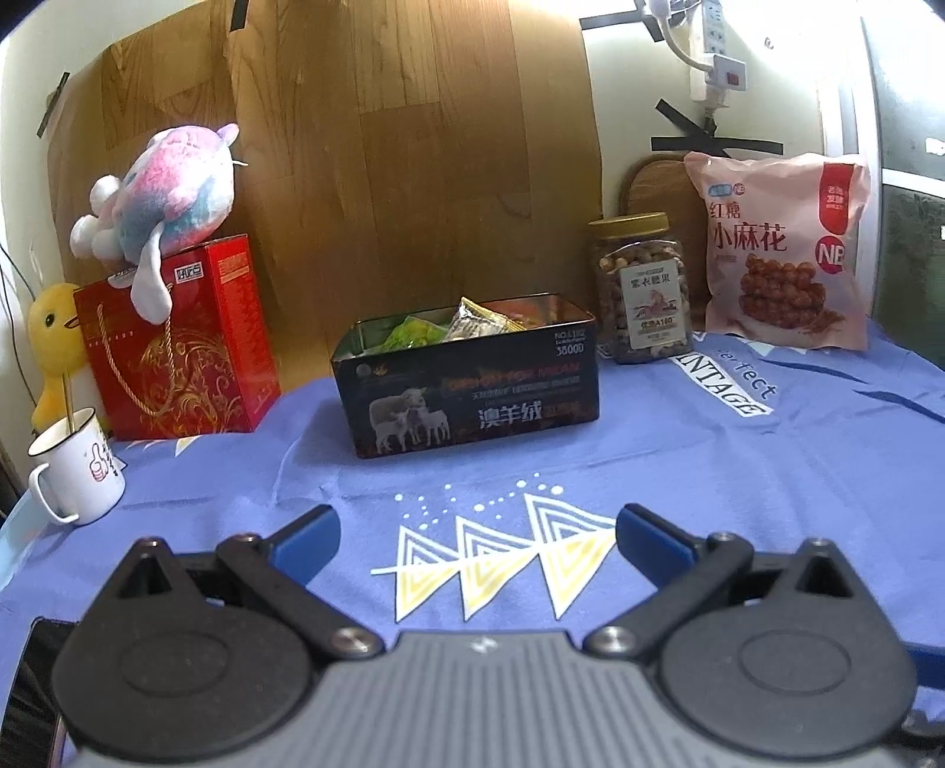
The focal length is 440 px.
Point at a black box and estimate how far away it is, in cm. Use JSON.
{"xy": [467, 390], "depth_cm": 32.4}
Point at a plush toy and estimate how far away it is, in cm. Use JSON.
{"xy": [172, 201], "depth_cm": 27.7}
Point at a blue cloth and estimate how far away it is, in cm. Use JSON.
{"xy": [494, 534], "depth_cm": 24.9}
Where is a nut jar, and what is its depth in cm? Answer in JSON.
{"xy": [638, 265], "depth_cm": 40.4}
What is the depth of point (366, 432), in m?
0.328
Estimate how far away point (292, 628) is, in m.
0.062
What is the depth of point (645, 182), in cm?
45.1
